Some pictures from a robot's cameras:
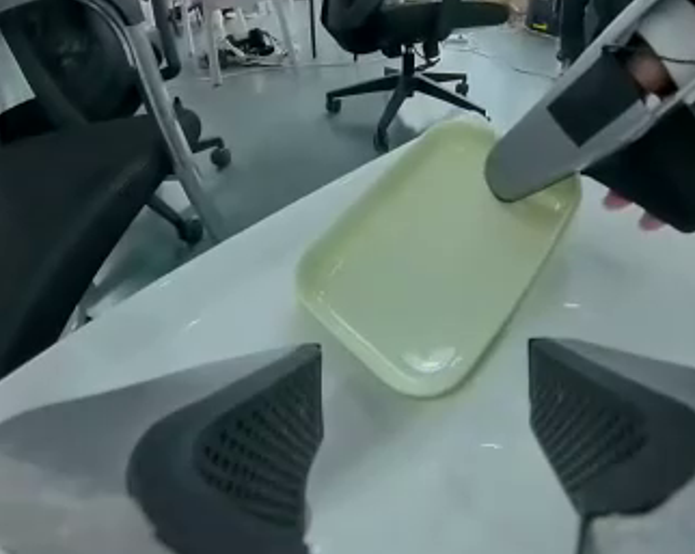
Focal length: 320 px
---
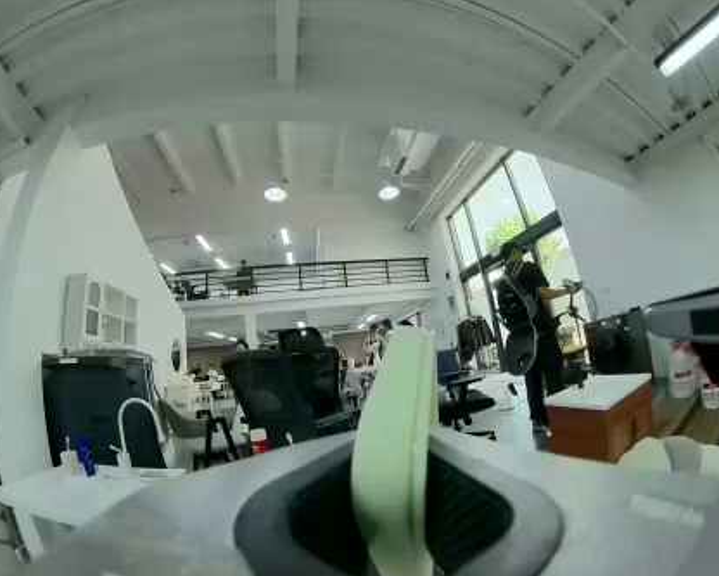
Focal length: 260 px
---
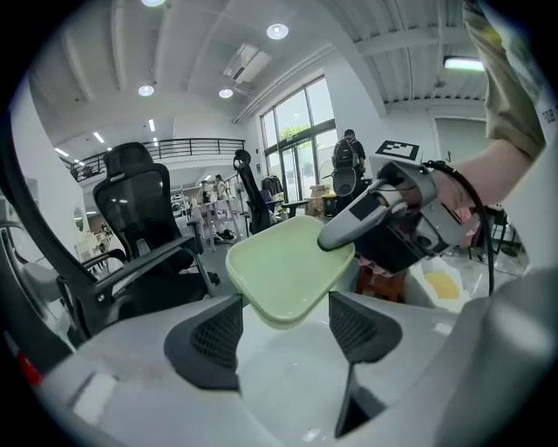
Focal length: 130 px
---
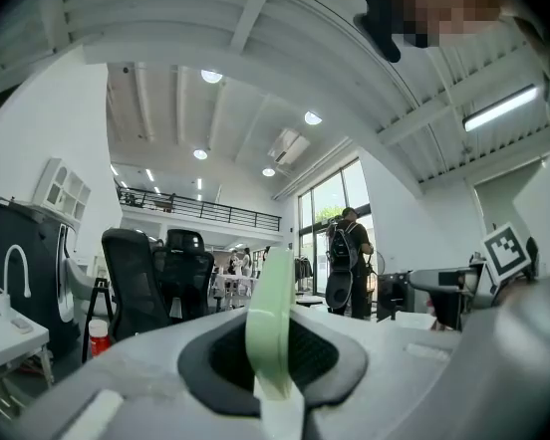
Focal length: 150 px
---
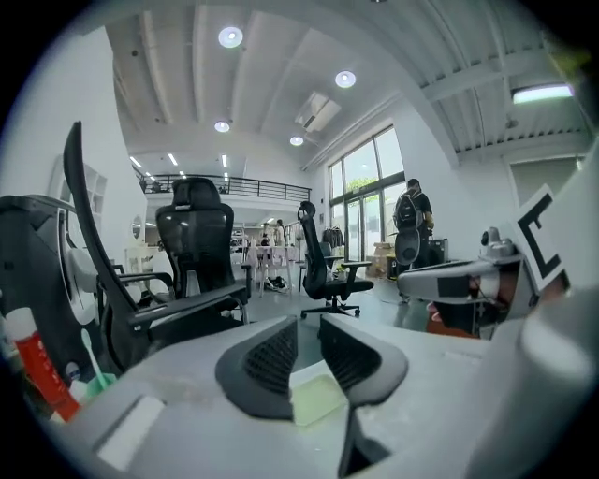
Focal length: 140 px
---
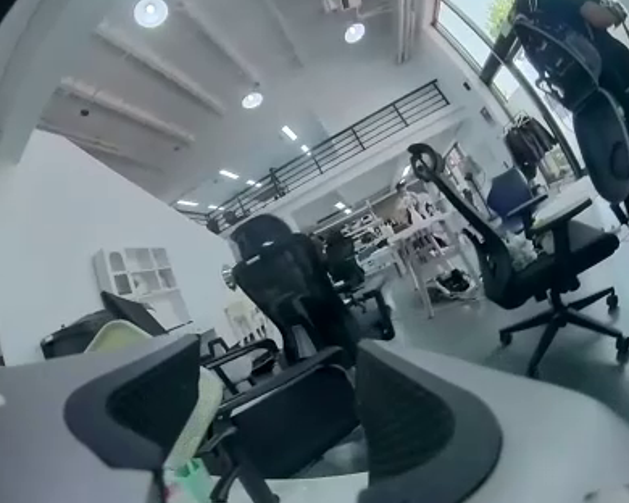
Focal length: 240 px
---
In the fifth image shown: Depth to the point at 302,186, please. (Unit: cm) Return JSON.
{"result_cm": 640.1}
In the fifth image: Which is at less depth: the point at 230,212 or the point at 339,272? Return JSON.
{"result": "point at 230,212"}
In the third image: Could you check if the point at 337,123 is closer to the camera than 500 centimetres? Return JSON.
{"result": true}
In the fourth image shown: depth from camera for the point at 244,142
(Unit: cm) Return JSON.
{"result_cm": 552.5}
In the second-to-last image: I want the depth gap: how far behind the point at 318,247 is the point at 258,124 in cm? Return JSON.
{"result_cm": 357.6}
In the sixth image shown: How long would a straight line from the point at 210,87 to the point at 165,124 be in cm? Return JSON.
{"result_cm": 158.7}
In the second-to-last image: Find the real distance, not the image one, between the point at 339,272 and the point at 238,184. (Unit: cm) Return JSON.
{"result_cm": 566.7}
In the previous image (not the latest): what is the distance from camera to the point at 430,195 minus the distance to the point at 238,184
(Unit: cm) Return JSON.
{"result_cm": -299.3}
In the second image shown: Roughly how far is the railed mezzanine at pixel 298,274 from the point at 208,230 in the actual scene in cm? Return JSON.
{"result_cm": 272.7}
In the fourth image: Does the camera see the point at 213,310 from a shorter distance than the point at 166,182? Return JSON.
{"result": true}
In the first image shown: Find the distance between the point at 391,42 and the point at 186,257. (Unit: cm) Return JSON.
{"result_cm": 83.3}
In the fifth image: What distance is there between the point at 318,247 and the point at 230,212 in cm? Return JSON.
{"result_cm": 64.4}
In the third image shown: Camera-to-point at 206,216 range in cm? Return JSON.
{"result_cm": 180.0}
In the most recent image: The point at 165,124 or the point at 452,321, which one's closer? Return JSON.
{"result": "point at 452,321"}
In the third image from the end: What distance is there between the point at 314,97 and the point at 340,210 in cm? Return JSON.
{"result_cm": 404.2}
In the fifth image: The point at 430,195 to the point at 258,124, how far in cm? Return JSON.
{"result_cm": 635.6}
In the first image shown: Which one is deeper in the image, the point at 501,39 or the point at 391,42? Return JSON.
{"result": "point at 501,39"}
